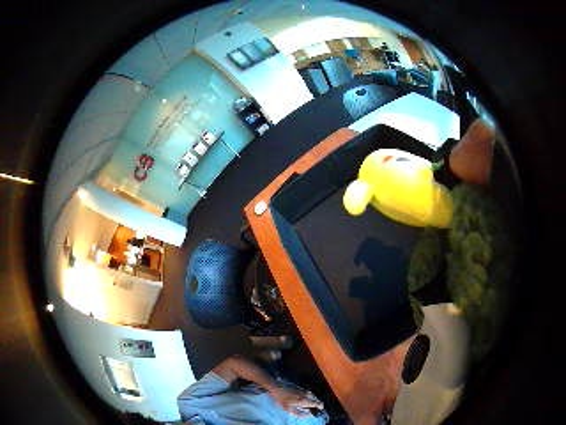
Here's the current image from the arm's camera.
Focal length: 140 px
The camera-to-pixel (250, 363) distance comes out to 39.3 centimetres.
